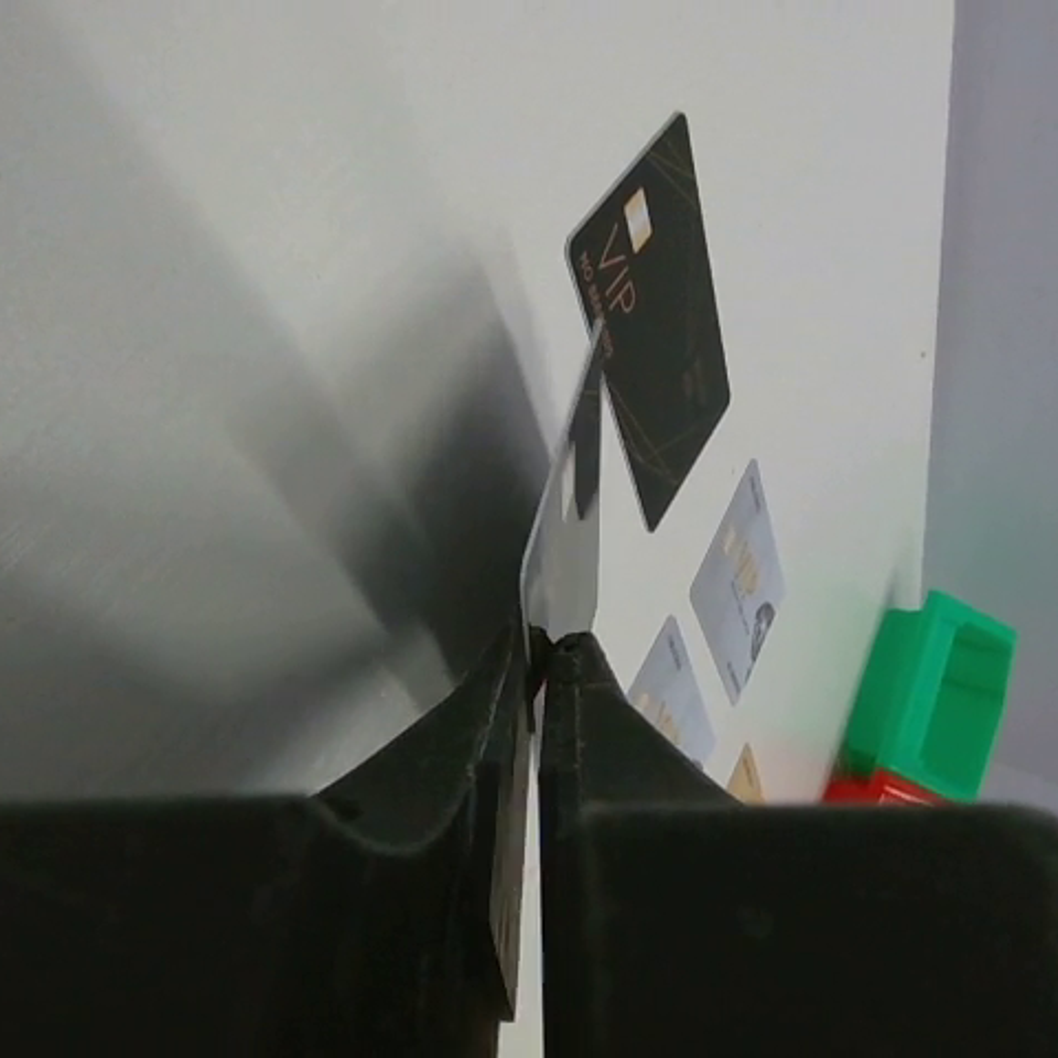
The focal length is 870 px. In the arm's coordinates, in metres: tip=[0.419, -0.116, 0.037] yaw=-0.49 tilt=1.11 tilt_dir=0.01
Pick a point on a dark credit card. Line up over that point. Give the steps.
Dark credit card: at (640, 263)
Going straight down, the gripper lands at: (457, 618)
Offset right in the picture: about 0.068 m
Offset up in the picture: about 0.055 m
Picture right, in the arm's axes = (cos(yaw), sin(yaw)) = (cos(-0.49), sin(-0.49)) = (0.882, -0.471)
Picture up, in the arm's axes = (-sin(yaw), cos(yaw)) = (0.471, 0.882)
Move = offset right * picture right + offset up * picture up = 0.068 * (0.882, -0.471) + 0.055 * (0.471, 0.882) = (0.086, 0.016) m
Target = tip + move = (0.419, -0.116) + (0.086, 0.016) = (0.505, -0.100) m
Distance to move = sqrt(0.086^2 + 0.016^2) = 0.087 m
Lined up already (within 0.02 m)? 0.087 >= 0.02, so no
